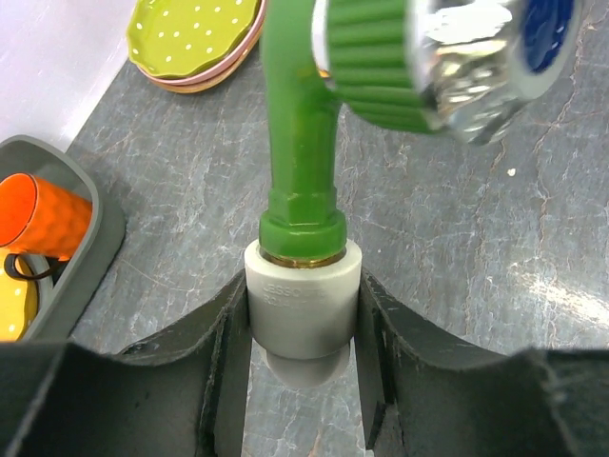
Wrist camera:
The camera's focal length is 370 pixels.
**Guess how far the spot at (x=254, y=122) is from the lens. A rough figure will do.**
442 mm.

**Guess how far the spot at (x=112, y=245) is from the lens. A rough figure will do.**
439 mm.

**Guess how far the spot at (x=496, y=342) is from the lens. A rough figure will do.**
297 mm.

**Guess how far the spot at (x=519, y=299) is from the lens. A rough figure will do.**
300 mm.

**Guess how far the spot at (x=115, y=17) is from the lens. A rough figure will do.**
552 mm.

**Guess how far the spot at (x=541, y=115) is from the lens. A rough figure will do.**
333 mm.

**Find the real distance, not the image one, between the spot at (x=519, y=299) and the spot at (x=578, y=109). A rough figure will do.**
177 mm.

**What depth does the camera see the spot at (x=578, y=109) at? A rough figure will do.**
325 mm.

